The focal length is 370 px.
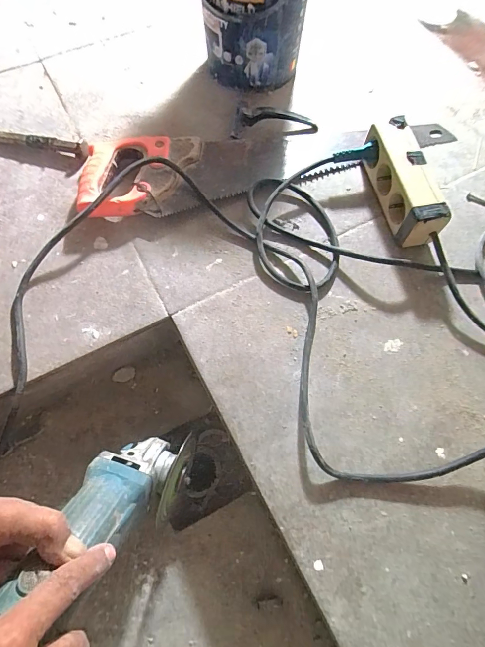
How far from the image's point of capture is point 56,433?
456 millimetres

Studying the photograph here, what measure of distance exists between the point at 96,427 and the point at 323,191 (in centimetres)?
42.4

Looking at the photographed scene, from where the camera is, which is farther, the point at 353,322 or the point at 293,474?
the point at 353,322

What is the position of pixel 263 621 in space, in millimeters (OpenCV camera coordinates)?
(22, 309, 380)

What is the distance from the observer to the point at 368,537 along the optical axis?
12.99 inches

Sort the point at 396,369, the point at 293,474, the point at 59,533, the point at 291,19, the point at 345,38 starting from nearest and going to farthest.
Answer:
the point at 59,533 < the point at 293,474 < the point at 396,369 < the point at 291,19 < the point at 345,38

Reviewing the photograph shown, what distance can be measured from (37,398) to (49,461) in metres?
0.080

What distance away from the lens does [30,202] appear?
0.476 meters

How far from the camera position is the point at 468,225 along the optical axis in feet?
1.530

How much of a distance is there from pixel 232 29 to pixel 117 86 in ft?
0.652

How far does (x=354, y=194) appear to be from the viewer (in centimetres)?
48.4

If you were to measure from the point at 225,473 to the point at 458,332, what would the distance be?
316 millimetres

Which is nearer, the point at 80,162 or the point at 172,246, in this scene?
the point at 172,246

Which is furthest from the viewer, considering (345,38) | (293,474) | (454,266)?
(345,38)

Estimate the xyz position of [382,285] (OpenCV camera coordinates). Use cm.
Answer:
(16.4, -4.4, 42.8)

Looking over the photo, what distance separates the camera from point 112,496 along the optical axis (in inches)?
12.90

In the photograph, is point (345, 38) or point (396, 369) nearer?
point (396, 369)

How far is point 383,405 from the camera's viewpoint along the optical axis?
14.82 inches

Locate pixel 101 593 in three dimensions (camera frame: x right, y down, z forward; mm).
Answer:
(-150, 286, 389)

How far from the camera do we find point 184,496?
0.435m

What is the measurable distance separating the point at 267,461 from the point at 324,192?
0.344 metres

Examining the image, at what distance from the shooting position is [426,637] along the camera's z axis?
0.990 feet

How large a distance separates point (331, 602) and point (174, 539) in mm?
181
